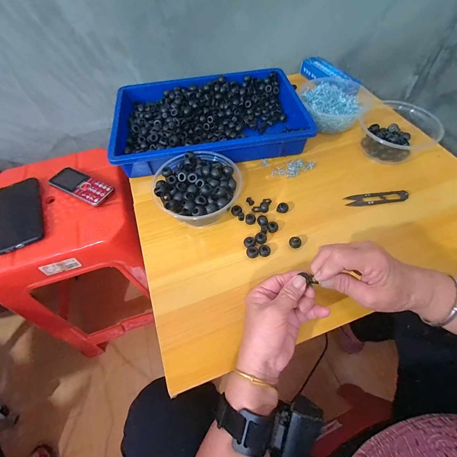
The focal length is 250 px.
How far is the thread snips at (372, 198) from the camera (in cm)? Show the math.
Endpoints: (343, 200), (409, 193)
Real size ≈ 10.9 cm
Size in pixels = √((409 - 343)² + (200 - 193)²) = 66 px
Distance from the camera = focal length · real size / size in pixels = 250 · 10.9 / 66 = 41.3 cm
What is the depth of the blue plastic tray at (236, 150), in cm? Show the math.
Endpoints: (107, 151), (313, 121)
Real size ≈ 42.7 cm
Size in pixels = √((313 - 107)² + (151 - 121)²) = 208 px
Distance from the camera = focal length · real size / size in pixels = 250 · 42.7 / 208 = 51.3 cm
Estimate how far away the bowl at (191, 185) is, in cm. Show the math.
Endpoints: (151, 187), (242, 187)
Real size ≈ 14.4 cm
Size in pixels = 242 - 151 = 91 px
Distance from the camera = focal length · real size / size in pixels = 250 · 14.4 / 91 = 39.6 cm
